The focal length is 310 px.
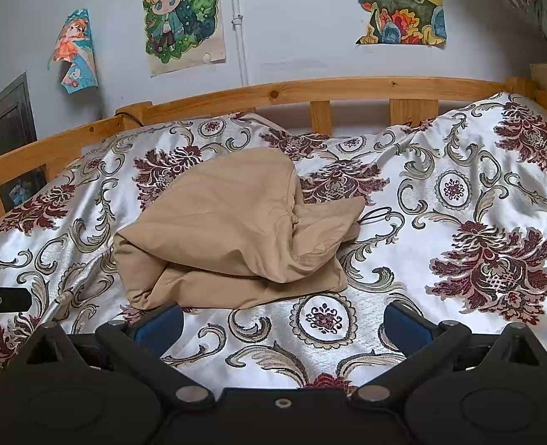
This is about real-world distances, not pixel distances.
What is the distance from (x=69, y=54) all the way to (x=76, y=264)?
0.753m

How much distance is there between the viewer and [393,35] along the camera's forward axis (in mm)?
621

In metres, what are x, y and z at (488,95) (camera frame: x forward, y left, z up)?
(0.552, -0.502, 0.303)

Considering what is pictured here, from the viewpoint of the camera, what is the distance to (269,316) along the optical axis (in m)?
0.285

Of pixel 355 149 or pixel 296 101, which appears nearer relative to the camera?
pixel 355 149

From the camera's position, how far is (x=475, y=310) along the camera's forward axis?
23.0cm

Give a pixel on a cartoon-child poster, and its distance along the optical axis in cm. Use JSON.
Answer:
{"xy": [183, 14], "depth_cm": 71.3}

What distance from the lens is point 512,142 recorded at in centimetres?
38.9

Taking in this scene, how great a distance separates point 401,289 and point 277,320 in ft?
0.423

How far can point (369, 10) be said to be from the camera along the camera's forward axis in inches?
23.91

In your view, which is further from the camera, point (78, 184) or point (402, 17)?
point (402, 17)

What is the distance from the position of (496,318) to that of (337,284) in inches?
6.48

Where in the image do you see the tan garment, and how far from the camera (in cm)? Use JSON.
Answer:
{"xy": [234, 230], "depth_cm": 29.9}

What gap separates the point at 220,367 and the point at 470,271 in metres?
0.266

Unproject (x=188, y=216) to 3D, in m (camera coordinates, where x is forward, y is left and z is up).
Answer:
(0.322, 0.091, 0.007)

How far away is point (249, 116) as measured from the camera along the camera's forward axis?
729 millimetres

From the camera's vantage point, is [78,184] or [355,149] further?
[355,149]

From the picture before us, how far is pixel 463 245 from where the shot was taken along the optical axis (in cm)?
31.8

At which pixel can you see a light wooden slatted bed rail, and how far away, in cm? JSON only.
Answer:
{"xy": [322, 89], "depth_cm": 67.2}

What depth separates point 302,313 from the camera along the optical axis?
28.4 centimetres
